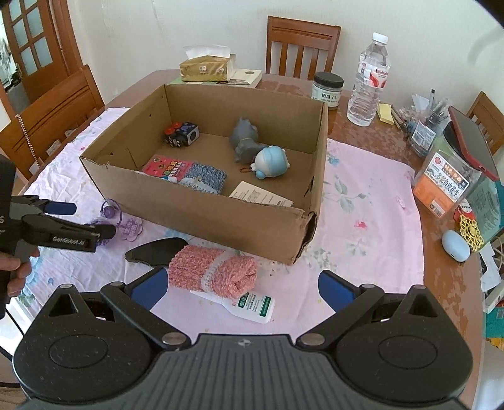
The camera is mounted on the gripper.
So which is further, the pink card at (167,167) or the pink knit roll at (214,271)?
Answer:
I'd go with the pink card.
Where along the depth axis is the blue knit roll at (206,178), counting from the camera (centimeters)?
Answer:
That's 30.3 cm.
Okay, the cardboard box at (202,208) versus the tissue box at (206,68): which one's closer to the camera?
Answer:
The cardboard box, it seems.
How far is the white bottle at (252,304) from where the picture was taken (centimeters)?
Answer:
Approximately 22.8 cm.
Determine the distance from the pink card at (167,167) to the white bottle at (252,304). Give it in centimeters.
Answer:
Around 24.7 cm, point to point.
